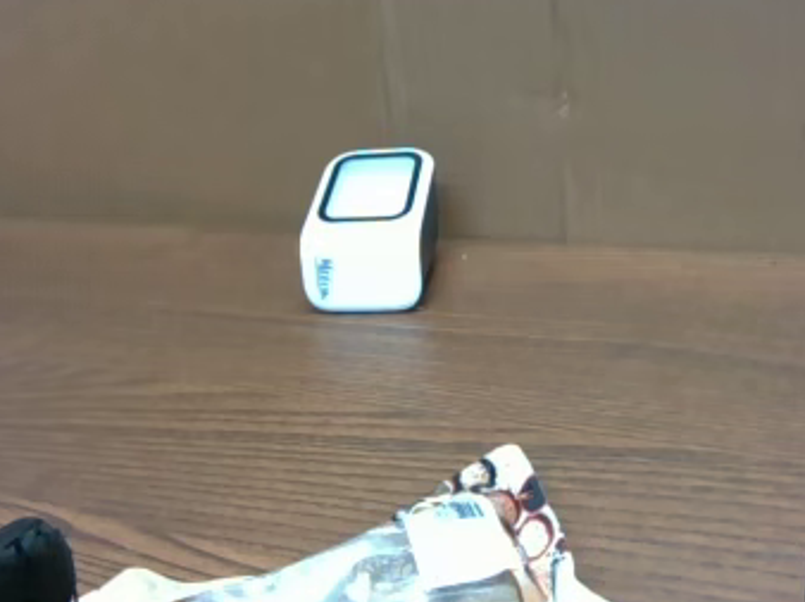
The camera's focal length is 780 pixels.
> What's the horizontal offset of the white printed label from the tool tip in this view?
It's 0.5 cm to the right.
